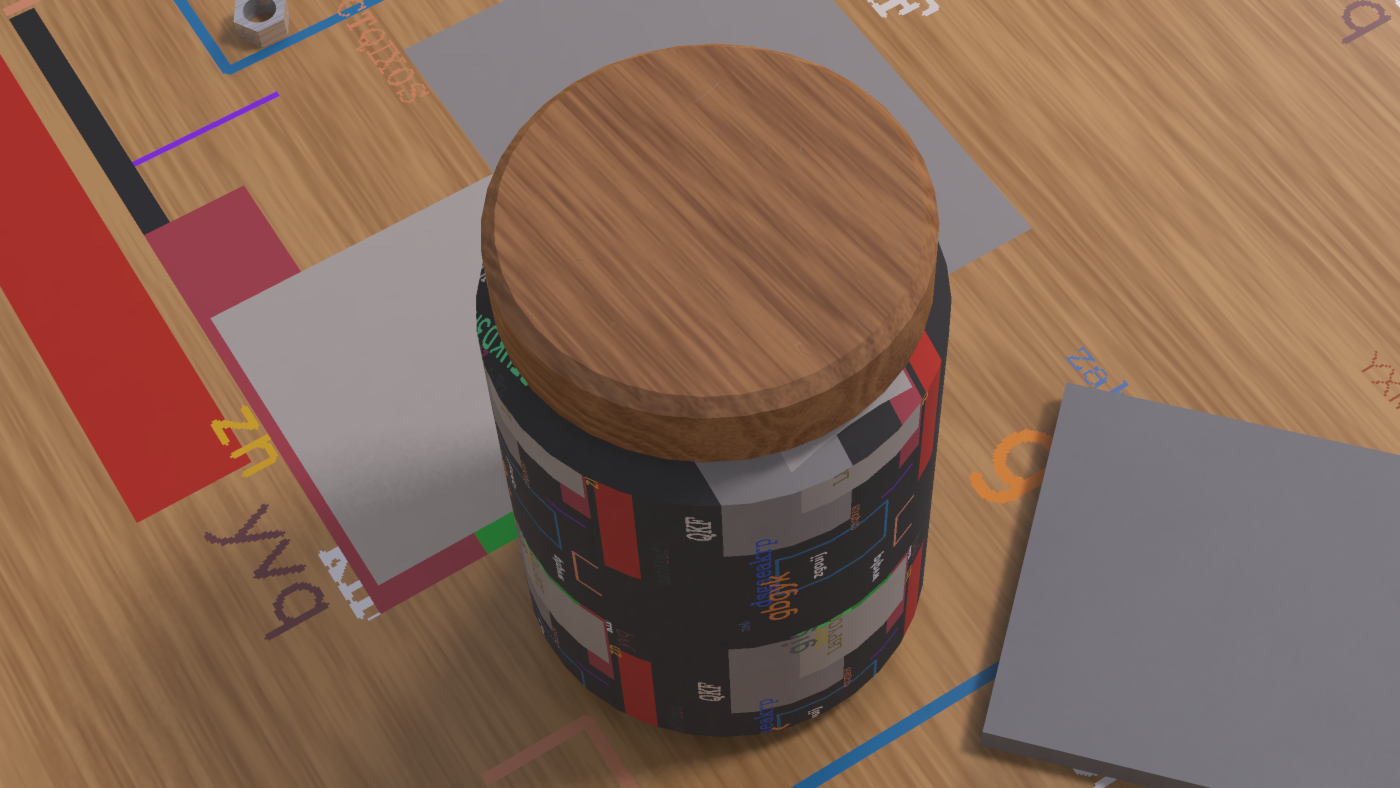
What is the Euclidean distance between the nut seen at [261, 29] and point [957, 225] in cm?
Approx. 13.8 centimeters.
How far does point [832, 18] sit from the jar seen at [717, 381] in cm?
Approx. 17.8 centimeters.
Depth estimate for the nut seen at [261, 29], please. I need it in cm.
Approx. 46.1 centimeters.
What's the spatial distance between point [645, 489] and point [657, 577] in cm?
Approx. 2.3 centimeters.
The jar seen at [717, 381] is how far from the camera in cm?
Approx. 30.3 centimeters.
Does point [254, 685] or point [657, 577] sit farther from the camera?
Point [254, 685].
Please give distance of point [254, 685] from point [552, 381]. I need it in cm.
Approx. 11.2 centimeters.
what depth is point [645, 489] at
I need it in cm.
Approx. 31.8 centimeters.
